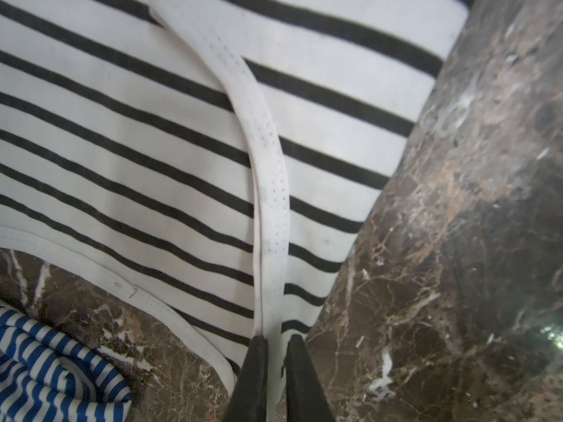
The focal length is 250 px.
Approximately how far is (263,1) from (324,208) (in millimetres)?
67

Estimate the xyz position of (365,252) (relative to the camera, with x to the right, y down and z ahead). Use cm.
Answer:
(3.6, 1.7, 10.8)

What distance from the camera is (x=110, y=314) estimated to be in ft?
0.49

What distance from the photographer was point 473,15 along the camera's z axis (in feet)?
0.26

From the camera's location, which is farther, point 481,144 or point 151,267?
point 151,267

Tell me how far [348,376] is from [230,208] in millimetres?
101

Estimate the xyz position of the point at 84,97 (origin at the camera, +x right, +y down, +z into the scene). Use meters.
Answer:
(-0.084, -0.046, 0.104)

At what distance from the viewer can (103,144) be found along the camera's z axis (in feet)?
0.36

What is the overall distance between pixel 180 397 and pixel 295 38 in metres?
0.19

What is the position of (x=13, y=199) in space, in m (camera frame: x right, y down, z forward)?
(-0.144, -0.006, 0.131)

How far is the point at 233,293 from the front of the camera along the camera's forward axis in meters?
0.12

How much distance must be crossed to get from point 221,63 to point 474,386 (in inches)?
6.66

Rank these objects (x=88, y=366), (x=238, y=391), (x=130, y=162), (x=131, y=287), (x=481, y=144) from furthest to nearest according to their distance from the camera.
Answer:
(x=88, y=366) > (x=131, y=287) > (x=130, y=162) > (x=481, y=144) > (x=238, y=391)

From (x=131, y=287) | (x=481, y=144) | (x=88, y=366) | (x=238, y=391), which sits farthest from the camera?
(x=88, y=366)

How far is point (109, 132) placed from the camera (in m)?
0.11

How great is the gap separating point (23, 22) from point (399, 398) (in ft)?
0.76

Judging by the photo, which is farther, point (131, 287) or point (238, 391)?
point (131, 287)

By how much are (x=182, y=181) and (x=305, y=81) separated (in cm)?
6.4

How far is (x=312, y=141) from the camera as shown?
8.7 cm

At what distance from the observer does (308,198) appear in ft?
0.31

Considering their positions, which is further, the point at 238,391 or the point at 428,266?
the point at 428,266

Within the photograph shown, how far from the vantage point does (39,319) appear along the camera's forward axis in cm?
16.2

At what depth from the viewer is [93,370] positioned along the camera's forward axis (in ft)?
0.52
